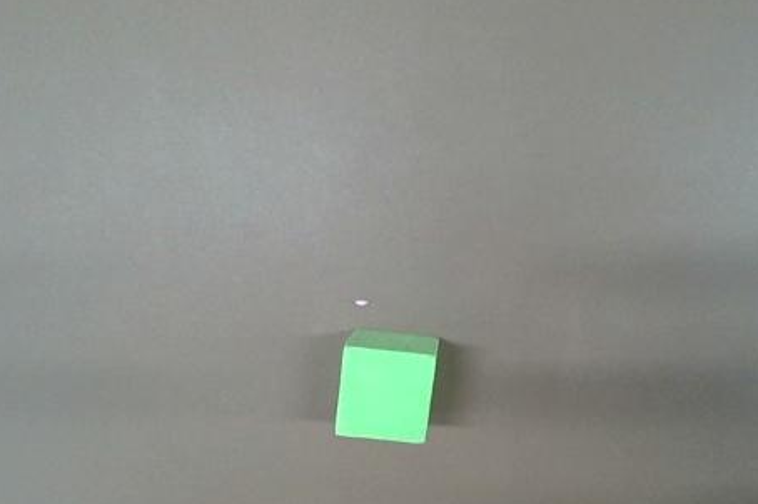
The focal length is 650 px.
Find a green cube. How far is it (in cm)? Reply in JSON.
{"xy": [386, 367], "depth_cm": 41.3}
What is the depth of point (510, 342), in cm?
46.2
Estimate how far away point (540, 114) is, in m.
0.436
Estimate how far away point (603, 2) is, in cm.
42.1
